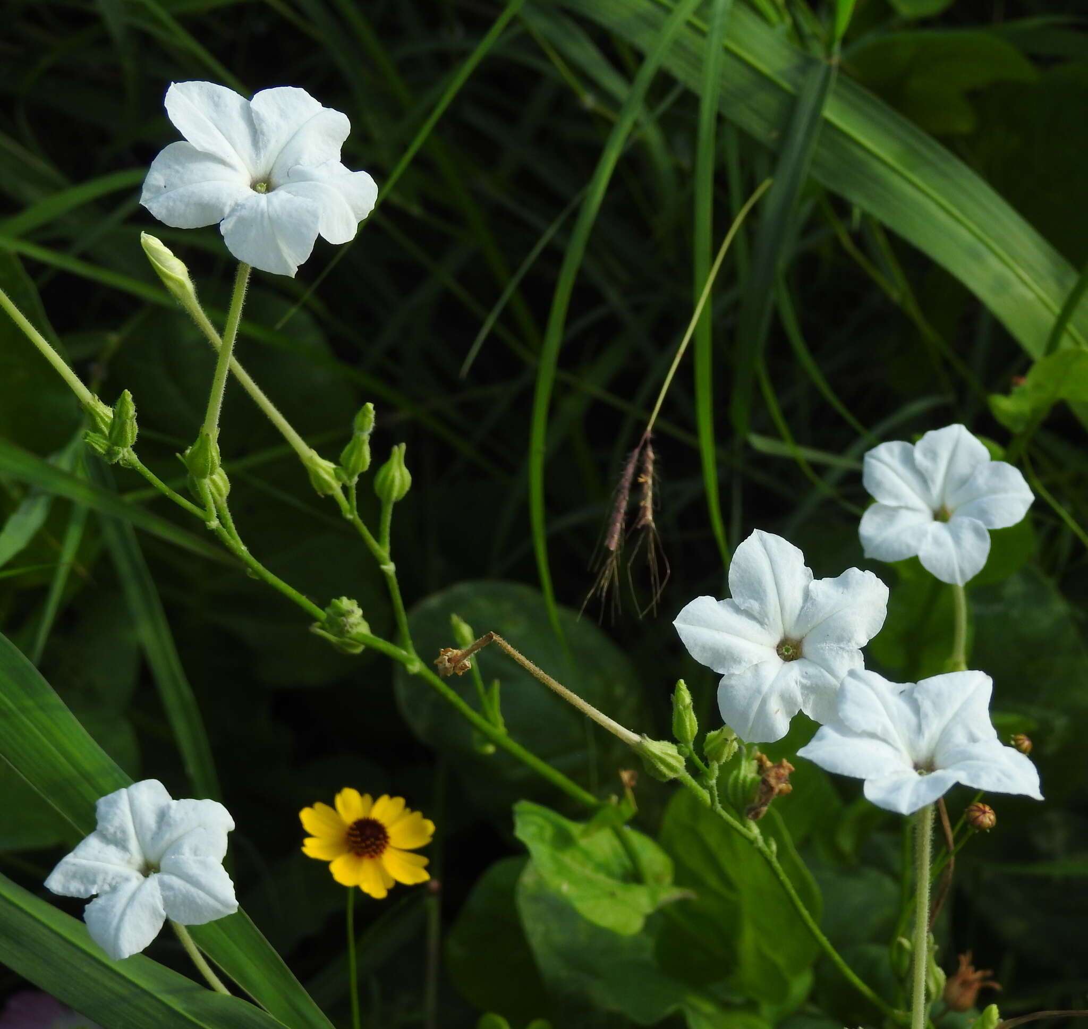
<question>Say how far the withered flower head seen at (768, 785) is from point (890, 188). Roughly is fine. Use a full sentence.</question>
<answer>Going straight from the withered flower head seen at (768, 785) to point (890, 188) covers 0.14 meters.</answer>
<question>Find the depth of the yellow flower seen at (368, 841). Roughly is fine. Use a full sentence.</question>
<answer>The camera sees the yellow flower seen at (368, 841) at a depth of 0.34 meters.</answer>
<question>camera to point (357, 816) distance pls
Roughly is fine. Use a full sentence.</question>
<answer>In camera coordinates, point (357, 816) has a depth of 0.35 meters.</answer>
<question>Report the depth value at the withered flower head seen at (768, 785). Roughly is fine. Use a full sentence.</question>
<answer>The distance between the lens and the withered flower head seen at (768, 785) is 0.30 meters.</answer>
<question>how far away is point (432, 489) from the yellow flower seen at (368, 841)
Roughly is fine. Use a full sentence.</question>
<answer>Measured point to point, the yellow flower seen at (368, 841) and point (432, 489) are 0.17 meters apart.</answer>
